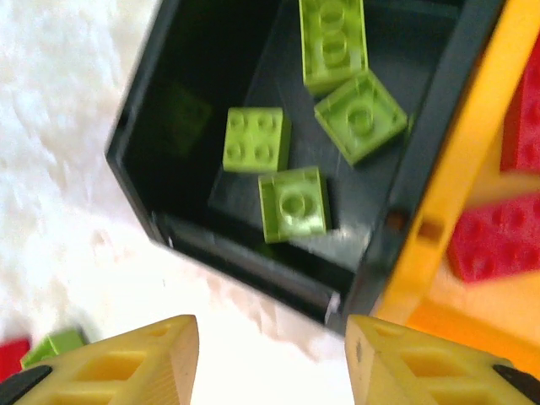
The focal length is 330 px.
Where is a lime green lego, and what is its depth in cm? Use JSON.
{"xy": [360, 116], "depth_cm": 15.9}
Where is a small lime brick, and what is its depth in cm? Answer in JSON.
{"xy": [257, 137], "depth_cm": 17.7}
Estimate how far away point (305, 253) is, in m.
0.180
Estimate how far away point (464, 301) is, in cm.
15.8
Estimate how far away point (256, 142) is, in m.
0.177
